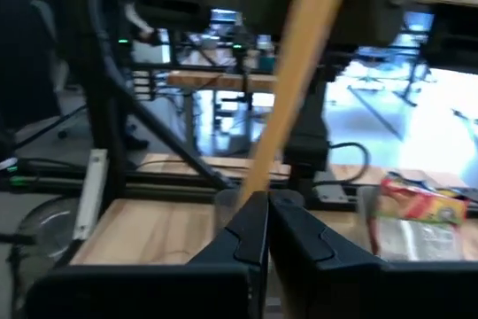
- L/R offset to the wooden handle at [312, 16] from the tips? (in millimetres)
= right 8
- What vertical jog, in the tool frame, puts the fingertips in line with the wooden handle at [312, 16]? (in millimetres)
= up 64
